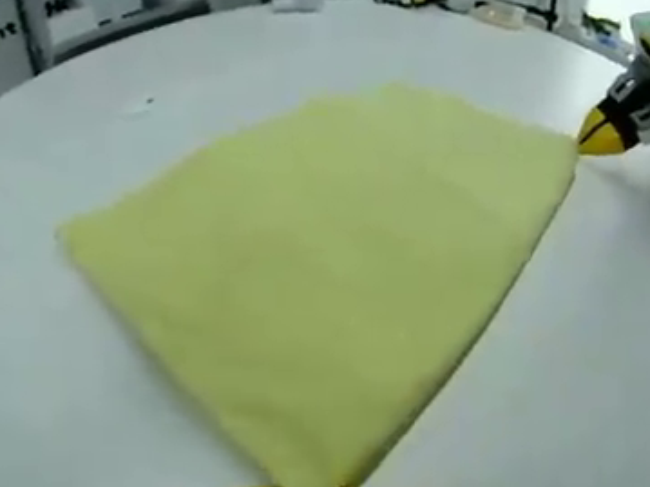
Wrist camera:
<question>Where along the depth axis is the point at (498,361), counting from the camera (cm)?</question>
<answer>15.2</answer>
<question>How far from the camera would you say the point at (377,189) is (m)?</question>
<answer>0.234</answer>
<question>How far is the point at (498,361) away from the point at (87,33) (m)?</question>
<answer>2.127</answer>
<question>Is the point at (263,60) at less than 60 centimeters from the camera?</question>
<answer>yes</answer>
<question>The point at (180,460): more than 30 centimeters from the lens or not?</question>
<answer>no</answer>
